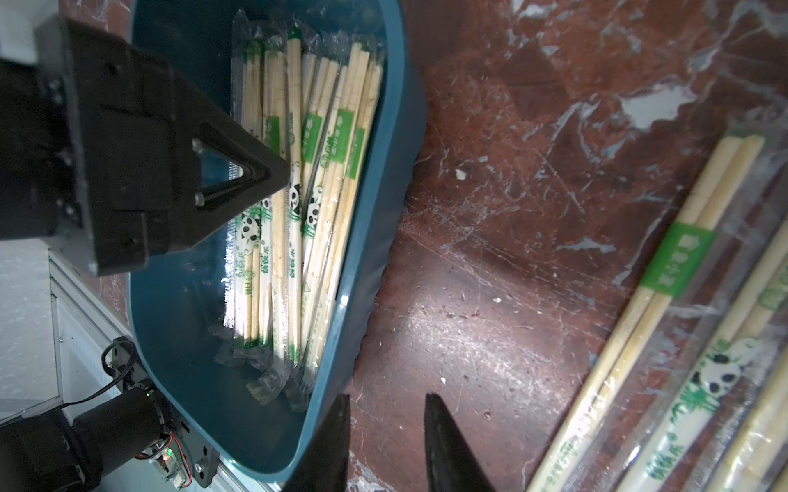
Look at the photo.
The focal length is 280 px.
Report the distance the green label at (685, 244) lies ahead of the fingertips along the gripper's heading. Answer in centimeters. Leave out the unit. 3
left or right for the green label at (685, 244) right
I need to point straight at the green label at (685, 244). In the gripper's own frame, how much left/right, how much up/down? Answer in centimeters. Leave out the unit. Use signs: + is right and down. 12, -4
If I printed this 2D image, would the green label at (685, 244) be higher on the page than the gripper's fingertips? yes
